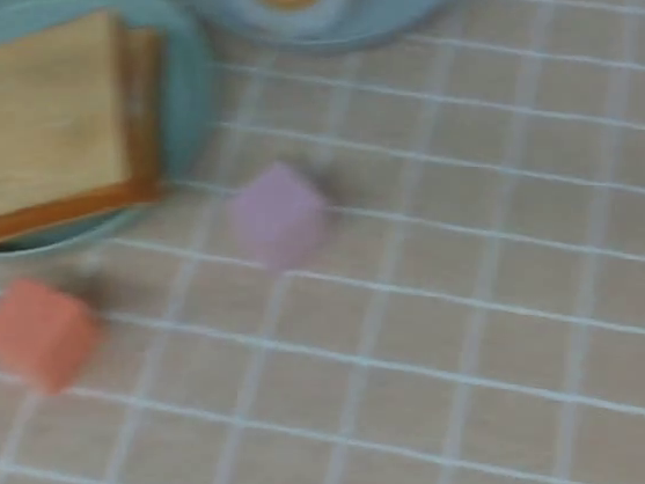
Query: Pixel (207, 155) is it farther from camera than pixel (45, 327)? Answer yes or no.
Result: yes
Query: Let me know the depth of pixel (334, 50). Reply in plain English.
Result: Approximately 57.3cm.
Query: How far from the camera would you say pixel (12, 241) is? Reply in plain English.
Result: It's 52.4cm away.
